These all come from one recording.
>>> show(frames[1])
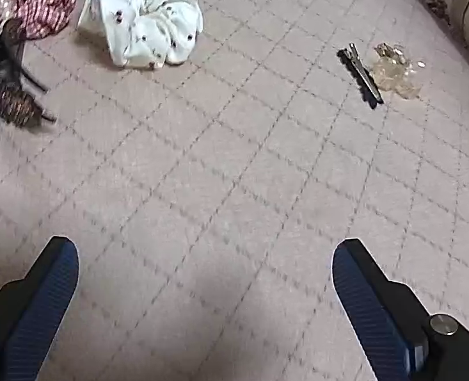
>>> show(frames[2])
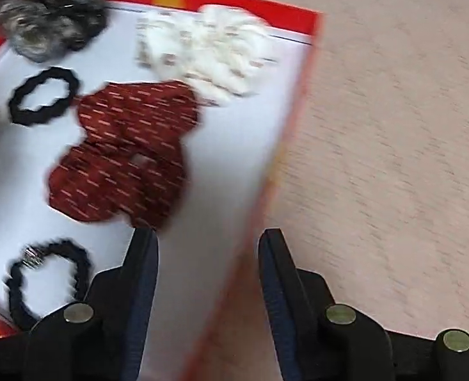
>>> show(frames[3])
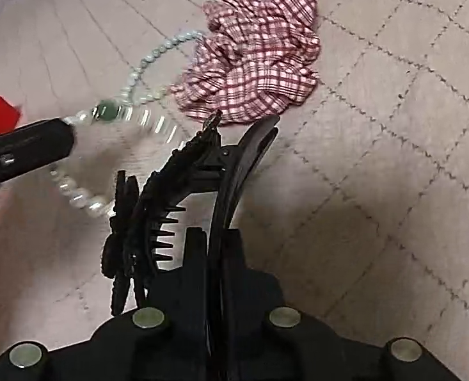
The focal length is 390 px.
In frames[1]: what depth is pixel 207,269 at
The z-distance from the camera to pixel 207,269 is 19.3 centimeters.
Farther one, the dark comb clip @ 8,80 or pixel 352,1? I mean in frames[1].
Depth comparison of the dark comb clip @ 8,80 and pixel 352,1: the farther is pixel 352,1.
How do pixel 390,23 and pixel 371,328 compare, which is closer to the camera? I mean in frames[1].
Between pixel 371,328 and pixel 390,23, the nearer to the camera turns out to be pixel 371,328.
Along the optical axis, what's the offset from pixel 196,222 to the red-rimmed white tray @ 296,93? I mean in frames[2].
The difference in camera distance, the red-rimmed white tray @ 296,93 minus pixel 196,222, is 3.6 centimeters.
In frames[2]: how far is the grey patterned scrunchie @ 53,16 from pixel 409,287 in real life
The grey patterned scrunchie @ 53,16 lies at a distance from pixel 409,287 of about 30.1 centimeters.
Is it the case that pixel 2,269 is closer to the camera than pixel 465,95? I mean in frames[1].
Yes.
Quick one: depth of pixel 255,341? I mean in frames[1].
The distance from the camera to pixel 255,341 comes out to 17.7 centimeters.
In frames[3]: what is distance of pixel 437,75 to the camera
Looking through the camera, pixel 437,75 is about 15.6 centimeters away.
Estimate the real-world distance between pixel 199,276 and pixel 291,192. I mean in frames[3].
The Euclidean distance from pixel 199,276 to pixel 291,192 measures 8.4 centimeters.
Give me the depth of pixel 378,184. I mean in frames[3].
Judging by eye, pixel 378,184 is 15.3 centimeters from the camera.
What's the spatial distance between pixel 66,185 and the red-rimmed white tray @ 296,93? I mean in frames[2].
The distance of pixel 66,185 from the red-rimmed white tray @ 296,93 is about 15.4 centimeters.
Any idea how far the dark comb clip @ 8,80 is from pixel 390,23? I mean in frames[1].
In the real scene, the dark comb clip @ 8,80 and pixel 390,23 are separated by 35.7 centimeters, point to point.
